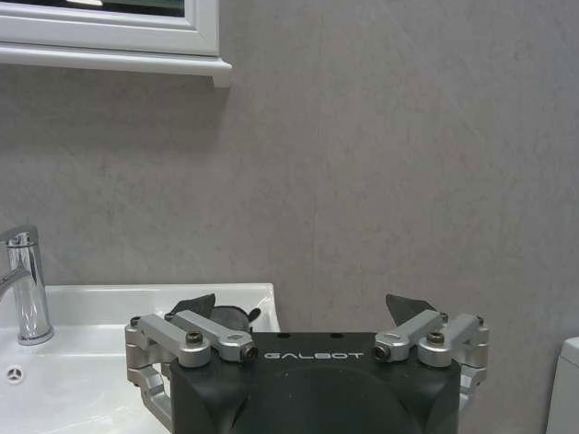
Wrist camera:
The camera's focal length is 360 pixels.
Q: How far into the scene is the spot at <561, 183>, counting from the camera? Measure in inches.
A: approximately 30.9 inches
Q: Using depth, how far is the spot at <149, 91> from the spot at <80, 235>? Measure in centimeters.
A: approximately 29.0 centimeters
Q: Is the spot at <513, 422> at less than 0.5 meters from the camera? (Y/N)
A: N
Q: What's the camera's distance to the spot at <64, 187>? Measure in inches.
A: approximately 24.7 inches
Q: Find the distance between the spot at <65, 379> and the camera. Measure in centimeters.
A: approximately 54.8 centimeters
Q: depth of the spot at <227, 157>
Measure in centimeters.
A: approximately 66.6 centimeters
